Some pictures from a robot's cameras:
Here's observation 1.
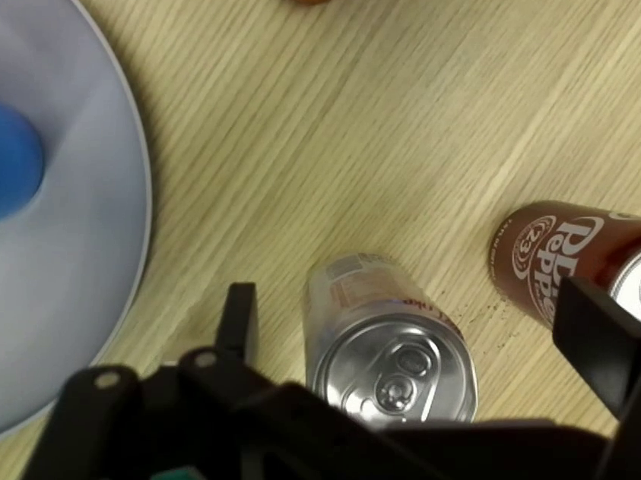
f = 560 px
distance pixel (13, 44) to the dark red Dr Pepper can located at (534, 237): 0.249 m
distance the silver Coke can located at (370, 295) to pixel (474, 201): 0.114 m
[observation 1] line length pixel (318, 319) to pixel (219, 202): 0.099 m
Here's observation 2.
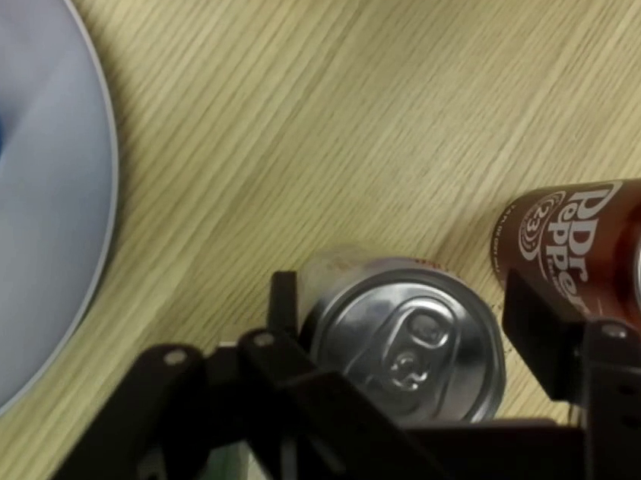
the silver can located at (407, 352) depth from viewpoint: 0.152 m
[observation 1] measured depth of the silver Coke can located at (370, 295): 0.195 m
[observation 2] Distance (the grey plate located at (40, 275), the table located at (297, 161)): 0.124 m
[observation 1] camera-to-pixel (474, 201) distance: 0.283 m
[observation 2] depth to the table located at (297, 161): 0.253 m
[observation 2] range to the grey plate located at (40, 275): 0.239 m
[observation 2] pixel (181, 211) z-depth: 0.249 m
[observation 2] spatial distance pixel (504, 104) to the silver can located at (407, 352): 0.155 m
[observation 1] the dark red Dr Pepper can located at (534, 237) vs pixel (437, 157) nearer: the dark red Dr Pepper can located at (534, 237)
